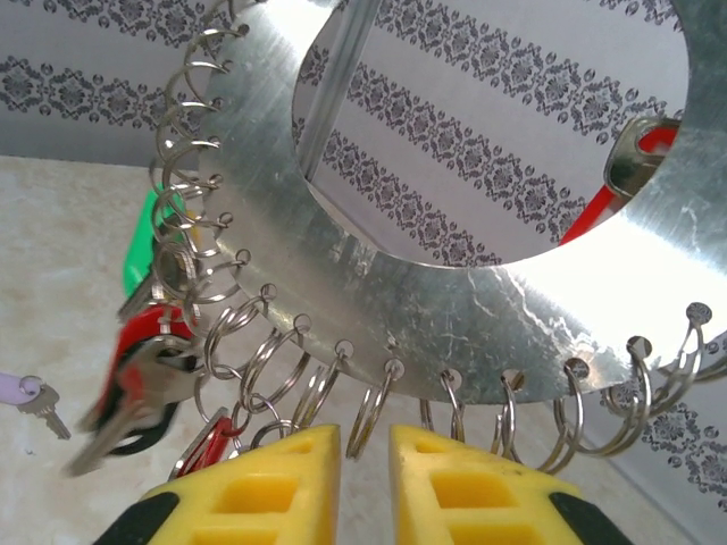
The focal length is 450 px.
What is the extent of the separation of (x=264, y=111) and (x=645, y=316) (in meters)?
0.096

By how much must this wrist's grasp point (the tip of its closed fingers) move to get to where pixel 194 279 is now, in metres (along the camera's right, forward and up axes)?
(-0.043, 0.020, 0.035)

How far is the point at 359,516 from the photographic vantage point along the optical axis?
0.356 metres

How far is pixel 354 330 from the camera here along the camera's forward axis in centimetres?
9.5

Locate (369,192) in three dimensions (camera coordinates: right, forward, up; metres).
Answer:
(0.011, 0.835, 0.158)

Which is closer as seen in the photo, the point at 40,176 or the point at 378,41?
the point at 40,176

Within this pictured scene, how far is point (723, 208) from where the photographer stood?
0.079 m

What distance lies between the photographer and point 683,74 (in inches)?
19.53

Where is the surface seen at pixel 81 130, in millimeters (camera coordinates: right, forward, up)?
(-414, 648, 216)

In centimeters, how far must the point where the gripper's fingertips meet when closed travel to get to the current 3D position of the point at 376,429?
36.3

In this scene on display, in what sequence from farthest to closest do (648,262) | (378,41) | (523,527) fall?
(378,41) > (648,262) > (523,527)

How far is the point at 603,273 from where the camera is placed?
8.3 cm

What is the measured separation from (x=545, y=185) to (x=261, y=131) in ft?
1.897

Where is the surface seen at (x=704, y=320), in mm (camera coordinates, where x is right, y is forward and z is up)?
(59, 77, -8)

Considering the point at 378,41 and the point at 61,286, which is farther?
the point at 378,41

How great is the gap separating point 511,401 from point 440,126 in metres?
0.697

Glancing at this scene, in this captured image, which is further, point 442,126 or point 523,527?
point 442,126

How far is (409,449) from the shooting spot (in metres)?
0.077

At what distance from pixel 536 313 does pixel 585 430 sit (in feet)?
1.948

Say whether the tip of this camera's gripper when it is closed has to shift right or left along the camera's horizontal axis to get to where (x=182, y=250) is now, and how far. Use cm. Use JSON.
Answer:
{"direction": "left", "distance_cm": 4.7}

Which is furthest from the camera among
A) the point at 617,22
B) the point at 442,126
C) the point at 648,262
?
the point at 442,126

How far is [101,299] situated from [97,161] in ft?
1.186

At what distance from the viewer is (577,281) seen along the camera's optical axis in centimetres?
8.4

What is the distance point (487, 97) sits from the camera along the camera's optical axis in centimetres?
66.0

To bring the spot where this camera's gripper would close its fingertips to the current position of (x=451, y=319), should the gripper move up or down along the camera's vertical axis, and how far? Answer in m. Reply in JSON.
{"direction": "up", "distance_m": 0.027}

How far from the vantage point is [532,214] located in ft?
2.060

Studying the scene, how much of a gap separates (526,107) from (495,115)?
0.152 ft
